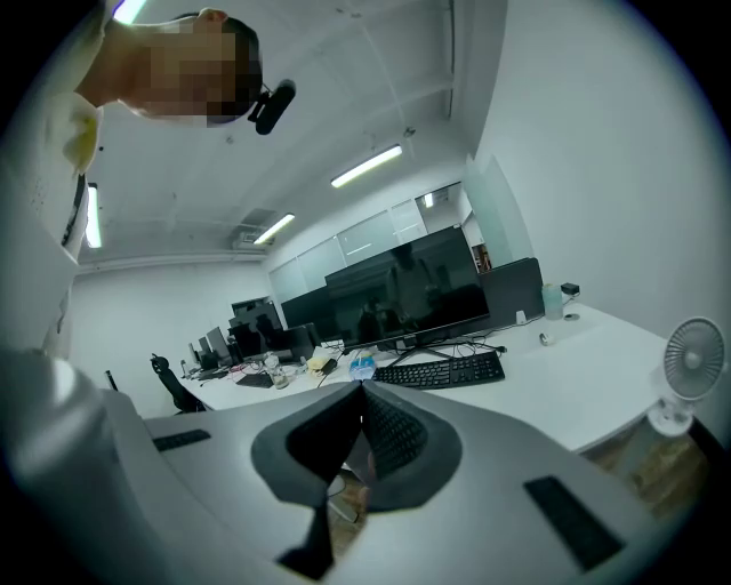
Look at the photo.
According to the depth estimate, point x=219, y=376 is 1.2 m from the camera.
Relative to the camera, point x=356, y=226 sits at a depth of 3.2 m.
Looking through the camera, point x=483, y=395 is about 0.3 m away.
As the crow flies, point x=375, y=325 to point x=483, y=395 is 0.5 m.
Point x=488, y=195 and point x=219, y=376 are 3.5 m apart.
